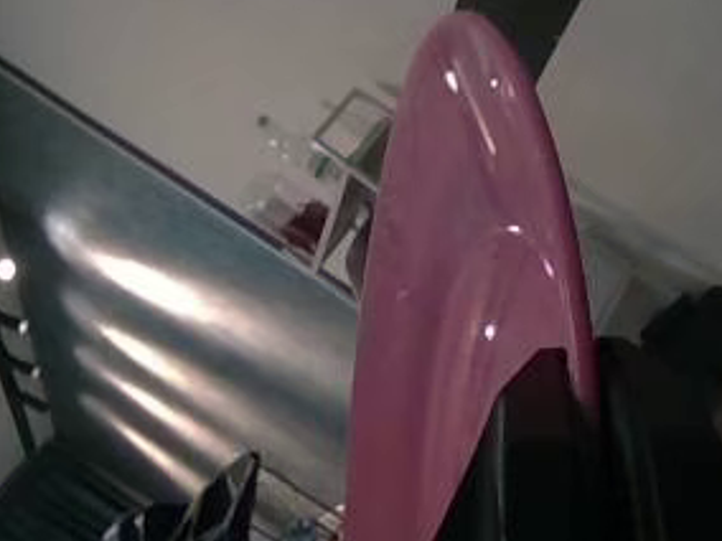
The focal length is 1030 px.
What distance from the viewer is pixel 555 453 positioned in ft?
0.263

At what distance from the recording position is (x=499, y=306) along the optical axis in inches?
7.22

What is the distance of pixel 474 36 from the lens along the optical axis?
0.156 m

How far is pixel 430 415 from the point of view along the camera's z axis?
0.221 meters

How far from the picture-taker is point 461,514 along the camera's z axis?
0.080m

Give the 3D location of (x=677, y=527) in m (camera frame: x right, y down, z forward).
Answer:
(0.022, 0.018, 0.071)

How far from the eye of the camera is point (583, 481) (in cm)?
7.8

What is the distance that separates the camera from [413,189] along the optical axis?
0.682 ft

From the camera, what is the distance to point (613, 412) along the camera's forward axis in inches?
3.34

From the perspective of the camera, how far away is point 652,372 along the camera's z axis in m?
0.090
